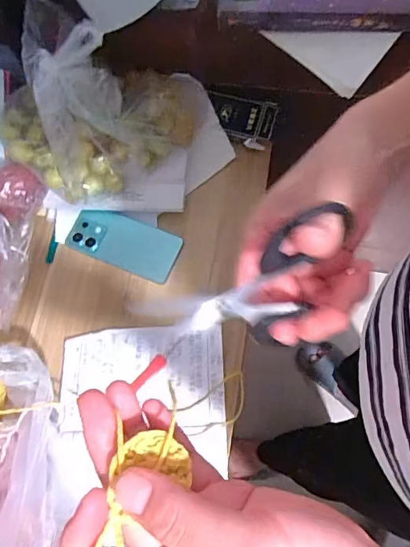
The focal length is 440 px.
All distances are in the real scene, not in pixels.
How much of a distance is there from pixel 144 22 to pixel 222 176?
238mm

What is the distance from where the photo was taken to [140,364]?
0.58 meters

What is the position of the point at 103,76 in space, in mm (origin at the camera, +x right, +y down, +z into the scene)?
(-118, -230, 507)

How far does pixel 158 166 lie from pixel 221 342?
266mm

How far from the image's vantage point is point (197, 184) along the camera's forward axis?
660 millimetres

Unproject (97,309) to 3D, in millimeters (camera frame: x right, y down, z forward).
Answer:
(-159, 52, 662)

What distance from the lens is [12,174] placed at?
59.4 cm

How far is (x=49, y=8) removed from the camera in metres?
0.48

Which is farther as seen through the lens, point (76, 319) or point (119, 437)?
point (76, 319)

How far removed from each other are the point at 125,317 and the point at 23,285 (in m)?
0.15

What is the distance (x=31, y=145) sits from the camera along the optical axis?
604 millimetres

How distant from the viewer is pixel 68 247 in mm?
648

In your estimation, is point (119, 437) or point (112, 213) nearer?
point (119, 437)

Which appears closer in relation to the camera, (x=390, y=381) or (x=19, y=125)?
(x=390, y=381)

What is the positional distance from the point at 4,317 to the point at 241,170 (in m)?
0.39

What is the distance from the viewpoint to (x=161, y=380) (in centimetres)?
56.8

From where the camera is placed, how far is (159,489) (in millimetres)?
178

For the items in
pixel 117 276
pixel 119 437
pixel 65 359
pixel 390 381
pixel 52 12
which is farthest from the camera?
pixel 117 276

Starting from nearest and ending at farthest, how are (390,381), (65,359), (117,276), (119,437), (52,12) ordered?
1. (119,437)
2. (390,381)
3. (52,12)
4. (65,359)
5. (117,276)

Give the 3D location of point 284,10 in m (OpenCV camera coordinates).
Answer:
(0.092, -0.305, 0.495)

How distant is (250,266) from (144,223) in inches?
16.38

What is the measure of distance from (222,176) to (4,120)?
31.5cm

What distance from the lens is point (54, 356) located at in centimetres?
61.4
